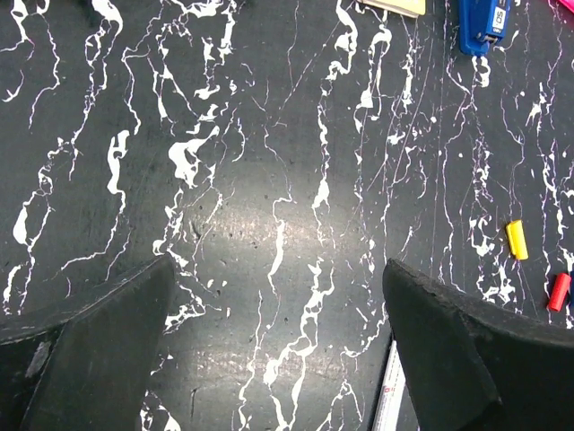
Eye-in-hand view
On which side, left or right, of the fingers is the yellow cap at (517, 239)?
right

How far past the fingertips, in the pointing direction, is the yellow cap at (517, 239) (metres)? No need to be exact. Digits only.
0.14

